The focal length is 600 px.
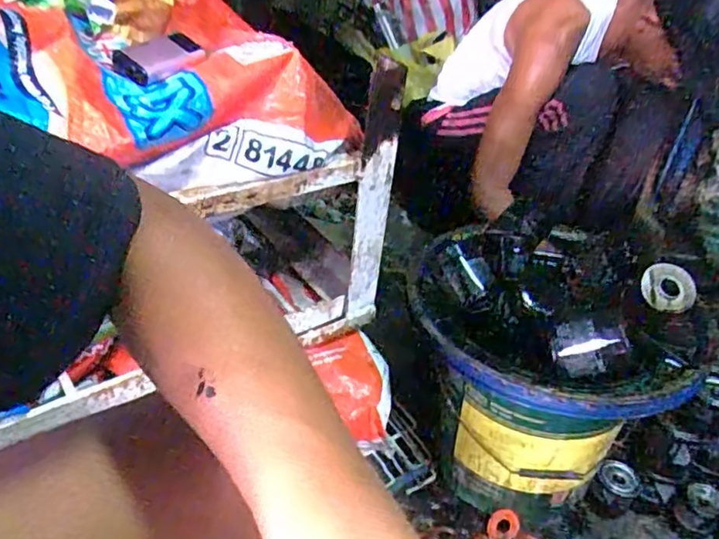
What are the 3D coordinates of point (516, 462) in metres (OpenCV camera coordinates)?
(0.219, 0.271, 0.836)

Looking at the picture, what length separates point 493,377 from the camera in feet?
2.379

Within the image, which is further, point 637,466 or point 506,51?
point 506,51

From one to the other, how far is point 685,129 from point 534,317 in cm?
105.9

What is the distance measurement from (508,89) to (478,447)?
76.4cm

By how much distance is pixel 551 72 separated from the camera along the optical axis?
46.83 inches

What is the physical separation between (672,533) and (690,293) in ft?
1.354

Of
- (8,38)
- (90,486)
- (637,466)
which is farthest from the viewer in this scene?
(637,466)

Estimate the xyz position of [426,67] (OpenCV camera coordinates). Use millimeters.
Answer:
(176, -526, 1607)

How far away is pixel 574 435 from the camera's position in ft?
2.608

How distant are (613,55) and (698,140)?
0.520 metres

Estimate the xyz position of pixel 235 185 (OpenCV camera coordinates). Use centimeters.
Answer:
(-12.6, -8.4, 61.6)

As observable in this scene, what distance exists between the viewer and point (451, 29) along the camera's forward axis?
5.502 ft

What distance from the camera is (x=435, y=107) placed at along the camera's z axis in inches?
56.69

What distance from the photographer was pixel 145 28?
61.0cm

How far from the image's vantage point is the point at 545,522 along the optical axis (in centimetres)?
95.1

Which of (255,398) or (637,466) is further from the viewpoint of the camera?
(637,466)

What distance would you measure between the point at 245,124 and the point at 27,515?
1.290 feet

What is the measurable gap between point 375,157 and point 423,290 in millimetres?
206

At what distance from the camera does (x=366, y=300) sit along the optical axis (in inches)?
33.21

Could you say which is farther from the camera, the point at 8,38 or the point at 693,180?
the point at 693,180

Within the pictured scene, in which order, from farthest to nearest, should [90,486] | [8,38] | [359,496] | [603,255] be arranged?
1. [603,255]
2. [8,38]
3. [90,486]
4. [359,496]

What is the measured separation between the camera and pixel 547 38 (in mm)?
1141
